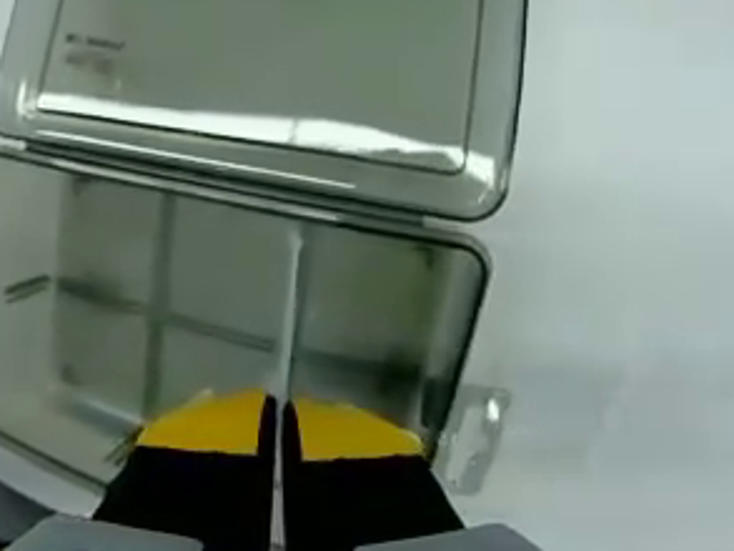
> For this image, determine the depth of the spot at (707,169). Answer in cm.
Along the camera's viewing axis, the spot at (707,169) is 15.8 cm out.
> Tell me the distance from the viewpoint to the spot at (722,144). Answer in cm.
In camera coordinates, the spot at (722,144) has a depth of 15.5 cm.
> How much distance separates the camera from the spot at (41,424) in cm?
The spot at (41,424) has a depth from the camera of 17.9 cm.
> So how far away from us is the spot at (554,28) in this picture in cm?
The distance from the camera to the spot at (554,28) is 15.3 cm.
